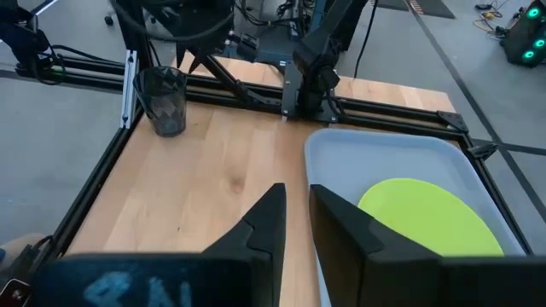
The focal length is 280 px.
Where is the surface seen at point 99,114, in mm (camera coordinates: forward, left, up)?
(1673, 1065, 242)

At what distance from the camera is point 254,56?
0.42 m

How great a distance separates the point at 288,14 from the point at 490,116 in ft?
6.78

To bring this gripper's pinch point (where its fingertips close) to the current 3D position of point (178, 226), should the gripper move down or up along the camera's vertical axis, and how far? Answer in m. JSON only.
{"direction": "down", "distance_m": 0.097}

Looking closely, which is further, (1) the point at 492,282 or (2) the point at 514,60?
(2) the point at 514,60

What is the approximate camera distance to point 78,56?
65.5cm

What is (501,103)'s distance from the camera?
2.46m

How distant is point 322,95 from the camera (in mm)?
610

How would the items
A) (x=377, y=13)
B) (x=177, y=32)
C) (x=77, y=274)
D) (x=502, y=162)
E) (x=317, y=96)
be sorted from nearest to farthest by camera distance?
(x=77, y=274) → (x=177, y=32) → (x=317, y=96) → (x=502, y=162) → (x=377, y=13)

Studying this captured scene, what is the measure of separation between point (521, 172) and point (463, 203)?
1983 millimetres

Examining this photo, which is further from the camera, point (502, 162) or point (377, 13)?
point (377, 13)

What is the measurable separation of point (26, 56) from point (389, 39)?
3.20 meters

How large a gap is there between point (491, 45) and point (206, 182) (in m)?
4.08

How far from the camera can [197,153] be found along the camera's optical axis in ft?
1.75

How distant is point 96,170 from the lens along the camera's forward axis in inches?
18.79

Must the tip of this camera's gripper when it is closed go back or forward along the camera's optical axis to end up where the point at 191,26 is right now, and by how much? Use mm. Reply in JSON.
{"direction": "forward", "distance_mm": 248}

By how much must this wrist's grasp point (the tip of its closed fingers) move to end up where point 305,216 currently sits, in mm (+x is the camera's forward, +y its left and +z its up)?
(365, -46, -89)

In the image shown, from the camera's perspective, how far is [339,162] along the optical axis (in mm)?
562

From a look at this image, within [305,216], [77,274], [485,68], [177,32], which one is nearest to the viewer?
[77,274]

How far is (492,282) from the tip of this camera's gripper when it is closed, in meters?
0.08

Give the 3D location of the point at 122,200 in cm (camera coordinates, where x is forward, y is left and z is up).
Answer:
(45.2, 24.9, -7.8)

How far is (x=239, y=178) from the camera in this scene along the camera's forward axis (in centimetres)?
50.8

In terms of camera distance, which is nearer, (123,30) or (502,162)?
(123,30)

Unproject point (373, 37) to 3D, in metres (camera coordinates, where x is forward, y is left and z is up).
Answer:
(2.995, -1.102, 1.283)

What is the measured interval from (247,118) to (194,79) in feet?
0.54

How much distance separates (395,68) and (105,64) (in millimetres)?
2600

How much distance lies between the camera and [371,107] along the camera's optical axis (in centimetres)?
66.4
